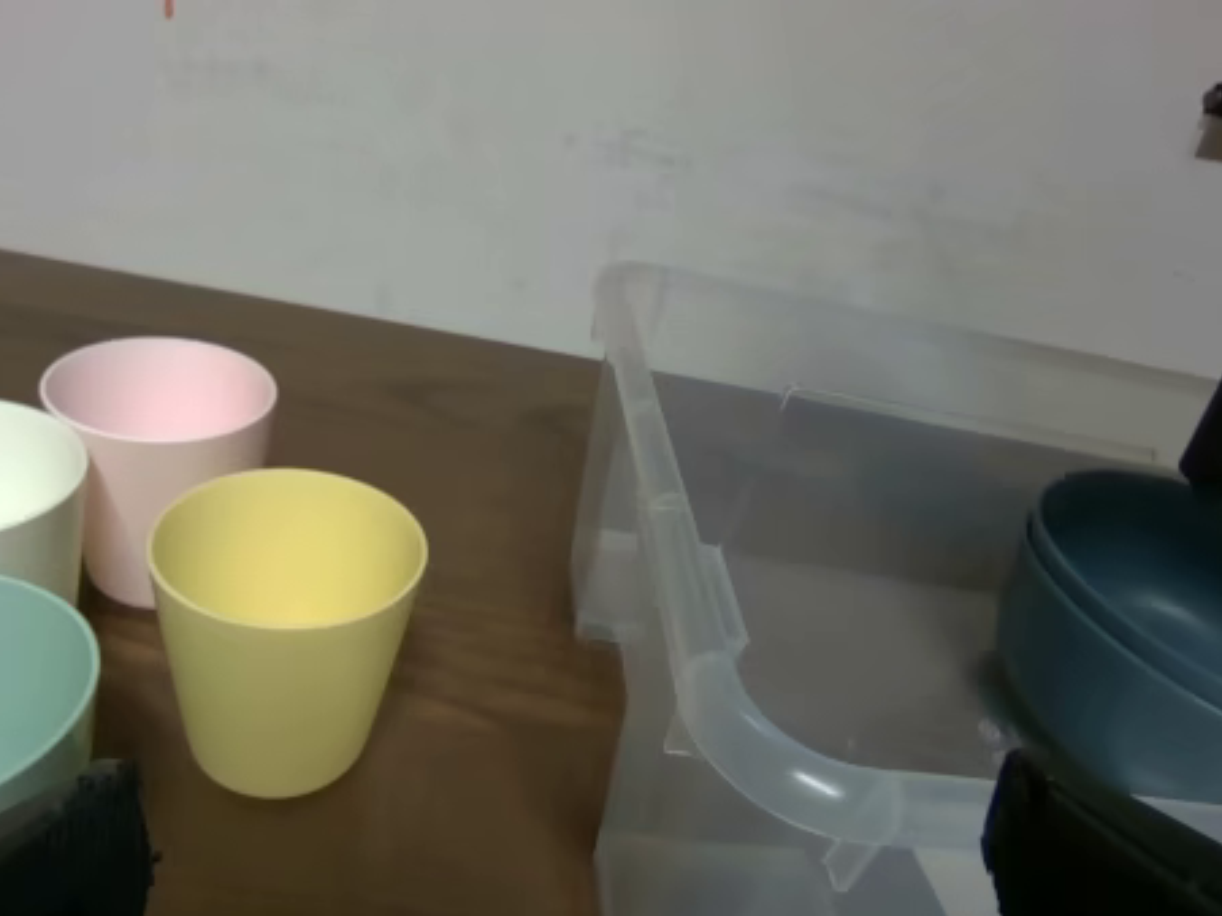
Query: If the yellow cup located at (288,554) swapped spots with whatever lies at the centre of the frame, would the centre item head right or left?
Result: Left.
Query: Is the claim 'the yellow cup is not on the left side of the photo' correct?
Result: No.
